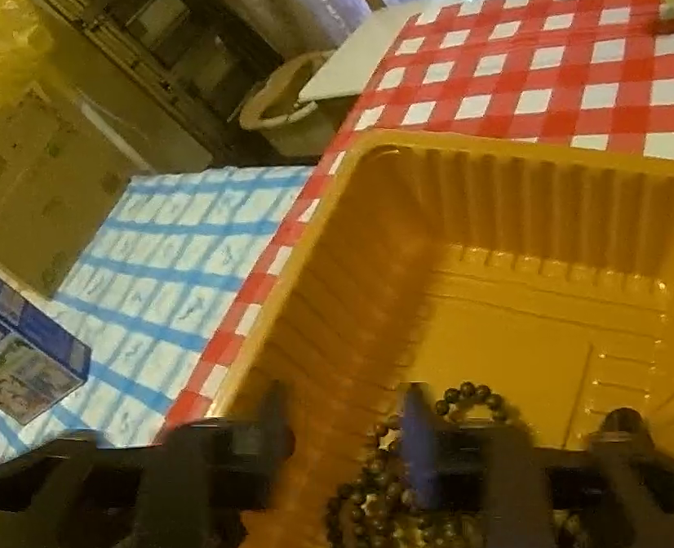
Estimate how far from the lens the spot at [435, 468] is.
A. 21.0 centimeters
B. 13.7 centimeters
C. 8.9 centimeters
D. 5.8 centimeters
C

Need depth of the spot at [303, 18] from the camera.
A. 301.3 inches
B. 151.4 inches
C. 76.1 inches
C

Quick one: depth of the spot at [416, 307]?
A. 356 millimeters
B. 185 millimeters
A

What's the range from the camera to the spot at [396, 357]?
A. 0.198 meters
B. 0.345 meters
B

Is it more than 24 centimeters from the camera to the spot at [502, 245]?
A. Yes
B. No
A

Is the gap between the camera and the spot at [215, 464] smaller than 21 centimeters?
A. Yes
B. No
A

